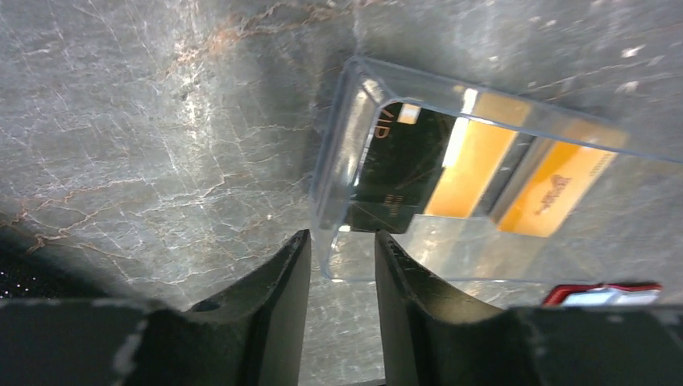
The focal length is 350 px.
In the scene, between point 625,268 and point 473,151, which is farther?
point 625,268

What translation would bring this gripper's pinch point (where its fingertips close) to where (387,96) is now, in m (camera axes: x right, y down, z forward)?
(0.020, -0.062, 0.004)

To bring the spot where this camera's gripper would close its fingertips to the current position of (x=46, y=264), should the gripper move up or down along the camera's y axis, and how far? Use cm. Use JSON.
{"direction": "down", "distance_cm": 2.3}

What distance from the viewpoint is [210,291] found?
244mm

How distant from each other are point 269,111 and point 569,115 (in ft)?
0.612

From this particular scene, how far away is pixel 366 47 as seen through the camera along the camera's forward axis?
17.1 centimetres

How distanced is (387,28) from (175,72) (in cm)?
10.1

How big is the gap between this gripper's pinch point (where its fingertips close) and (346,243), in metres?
0.098

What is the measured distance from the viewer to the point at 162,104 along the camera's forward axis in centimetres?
16.5

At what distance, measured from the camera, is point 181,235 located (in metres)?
0.211

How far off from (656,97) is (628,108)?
20mm

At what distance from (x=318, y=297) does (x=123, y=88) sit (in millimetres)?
191

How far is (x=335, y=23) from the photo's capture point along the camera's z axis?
16.1 cm

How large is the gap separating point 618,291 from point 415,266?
1.280 ft

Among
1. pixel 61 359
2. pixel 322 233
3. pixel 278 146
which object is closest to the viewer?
pixel 61 359

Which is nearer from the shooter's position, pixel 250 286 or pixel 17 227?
pixel 250 286

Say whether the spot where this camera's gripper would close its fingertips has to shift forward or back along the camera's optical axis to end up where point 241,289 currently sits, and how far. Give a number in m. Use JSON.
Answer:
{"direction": "back", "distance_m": 0.064}

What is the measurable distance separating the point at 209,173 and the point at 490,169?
0.173 meters

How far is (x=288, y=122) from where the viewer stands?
0.185 metres

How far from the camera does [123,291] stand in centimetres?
22.6

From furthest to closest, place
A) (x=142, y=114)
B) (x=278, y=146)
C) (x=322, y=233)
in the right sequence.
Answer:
(x=322, y=233), (x=278, y=146), (x=142, y=114)

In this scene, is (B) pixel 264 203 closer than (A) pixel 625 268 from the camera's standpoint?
Yes

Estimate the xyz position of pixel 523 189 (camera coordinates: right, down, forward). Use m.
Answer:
(0.118, -0.004, 0.234)

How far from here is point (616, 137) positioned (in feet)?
0.803

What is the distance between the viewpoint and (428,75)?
186mm

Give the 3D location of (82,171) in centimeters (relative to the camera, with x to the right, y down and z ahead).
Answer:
(-13.4, -1.2, 17.5)

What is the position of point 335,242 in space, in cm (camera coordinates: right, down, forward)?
(-0.8, 3.3, 24.3)
